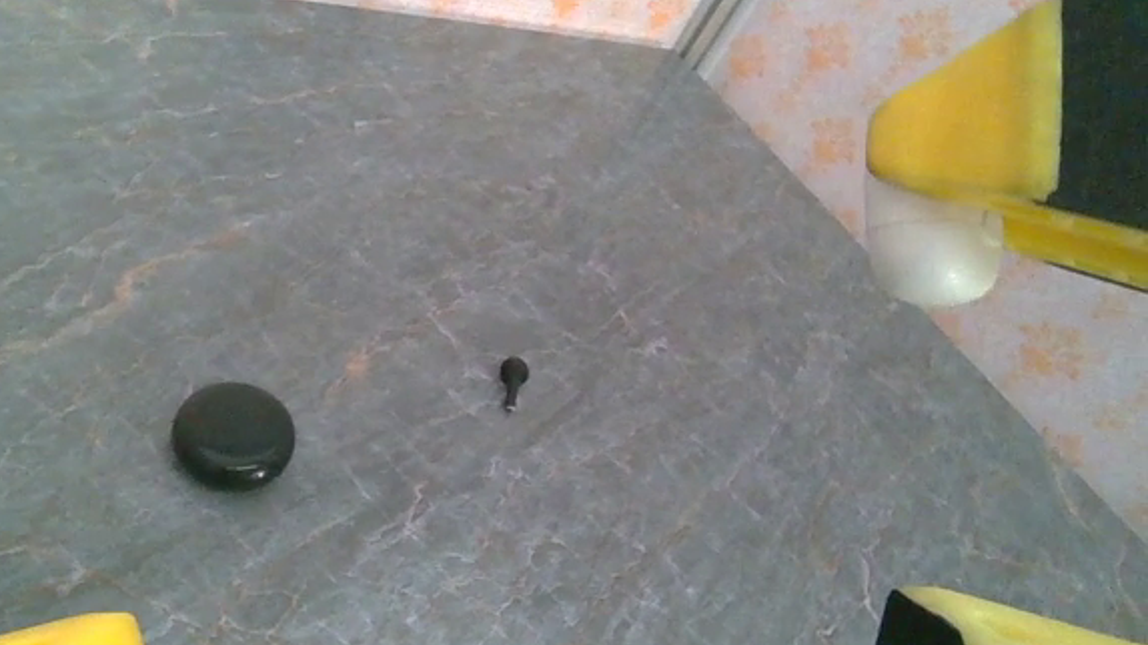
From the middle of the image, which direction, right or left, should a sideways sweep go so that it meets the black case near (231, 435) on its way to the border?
Left.
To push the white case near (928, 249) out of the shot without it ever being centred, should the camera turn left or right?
Left.
